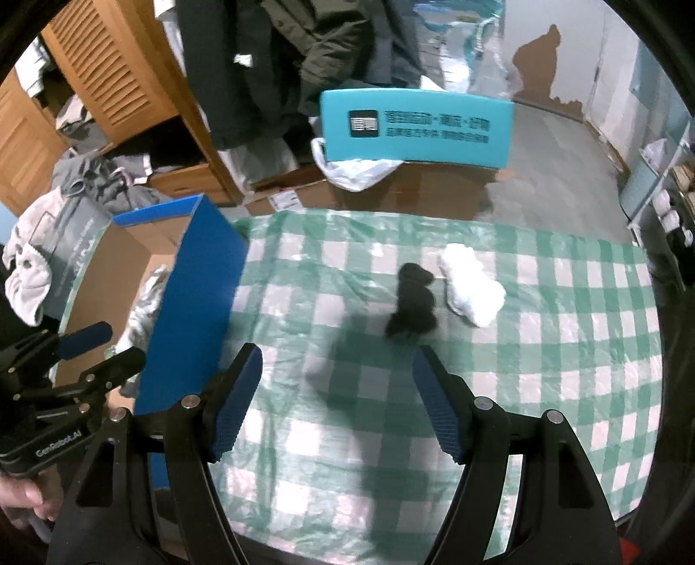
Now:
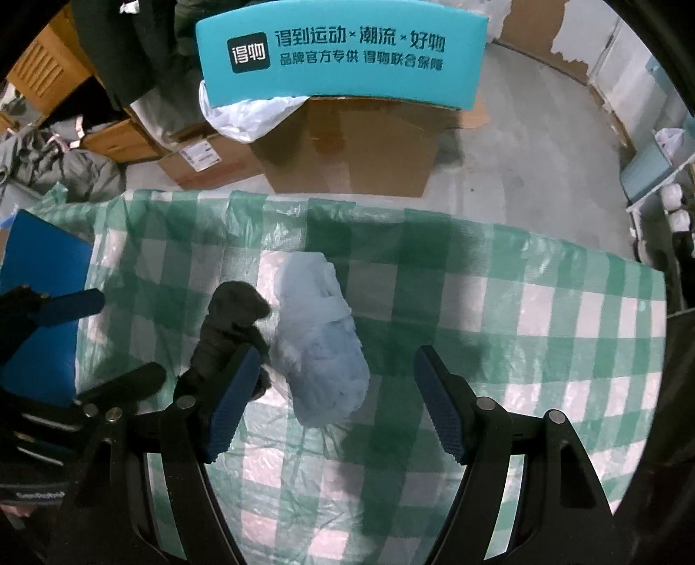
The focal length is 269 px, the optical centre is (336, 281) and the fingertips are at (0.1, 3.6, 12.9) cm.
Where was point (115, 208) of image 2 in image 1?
[288, 219]
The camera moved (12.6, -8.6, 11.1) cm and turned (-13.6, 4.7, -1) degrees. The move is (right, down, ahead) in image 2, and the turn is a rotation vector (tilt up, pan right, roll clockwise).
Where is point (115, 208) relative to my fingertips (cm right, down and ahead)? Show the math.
In image 1: (288, 219)
Lens distortion: too large to triangulate
Depth by eye ≈ 18.7 cm
Right of the camera ≈ -21.4 cm
Down from the camera ≈ -7.0 cm
From the fingertips = (right, down, depth) − fingertips = (-21.4, -7.0, 18.7) − (0.1, 3.6, 12.9) = (-21.5, -10.6, 5.8) cm
Is that point where the fingertips would close? no
